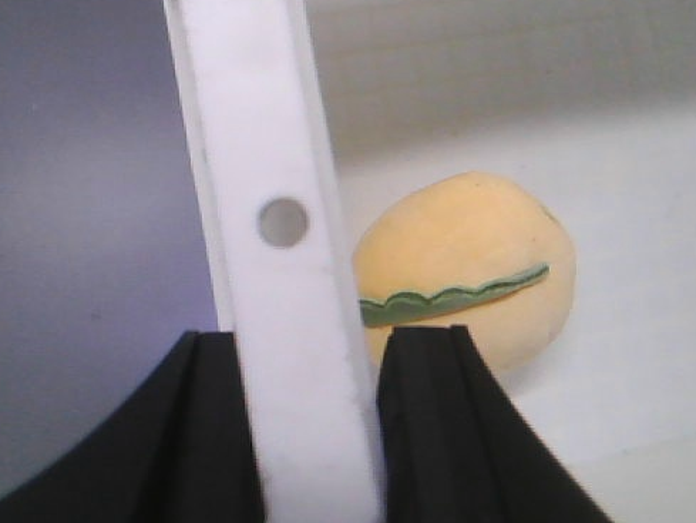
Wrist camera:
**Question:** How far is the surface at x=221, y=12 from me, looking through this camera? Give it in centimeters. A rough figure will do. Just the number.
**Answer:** 9

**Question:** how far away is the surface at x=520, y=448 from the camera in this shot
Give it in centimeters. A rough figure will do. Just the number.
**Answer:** 9

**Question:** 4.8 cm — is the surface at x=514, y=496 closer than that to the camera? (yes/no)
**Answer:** No

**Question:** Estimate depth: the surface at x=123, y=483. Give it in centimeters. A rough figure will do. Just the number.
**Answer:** 7

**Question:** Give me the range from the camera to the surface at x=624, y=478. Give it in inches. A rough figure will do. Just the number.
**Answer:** 12

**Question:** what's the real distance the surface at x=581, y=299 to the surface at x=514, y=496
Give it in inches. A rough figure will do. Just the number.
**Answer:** 11

